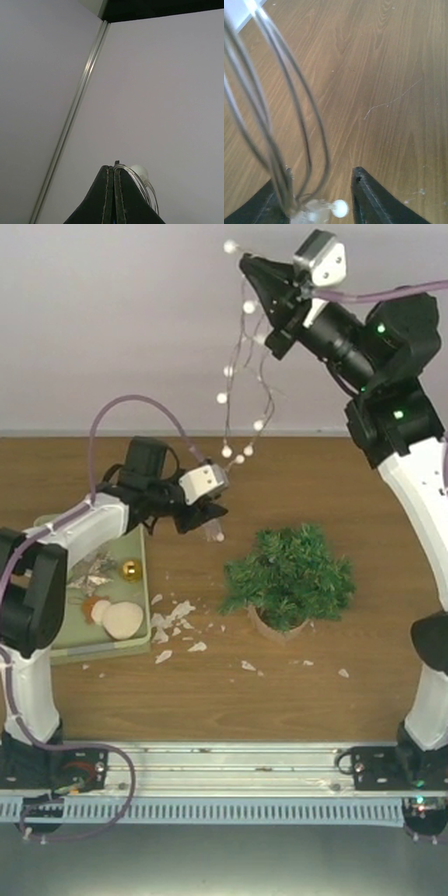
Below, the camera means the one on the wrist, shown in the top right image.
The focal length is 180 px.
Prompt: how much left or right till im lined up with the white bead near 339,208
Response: Right by 0.8 in

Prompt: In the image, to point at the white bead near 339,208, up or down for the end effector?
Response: Down

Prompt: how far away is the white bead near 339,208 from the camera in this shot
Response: 7.9 in

